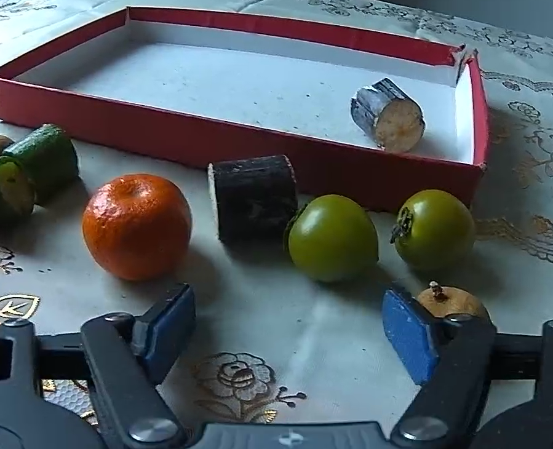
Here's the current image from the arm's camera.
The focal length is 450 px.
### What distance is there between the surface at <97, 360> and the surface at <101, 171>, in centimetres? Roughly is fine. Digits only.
18

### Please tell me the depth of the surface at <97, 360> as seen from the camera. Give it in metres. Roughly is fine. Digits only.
0.08

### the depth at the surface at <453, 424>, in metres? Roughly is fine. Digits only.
0.06

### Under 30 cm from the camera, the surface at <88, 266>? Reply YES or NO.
YES.

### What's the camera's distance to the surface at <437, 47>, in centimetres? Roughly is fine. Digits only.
33

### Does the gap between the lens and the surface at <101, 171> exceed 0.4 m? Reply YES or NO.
NO.

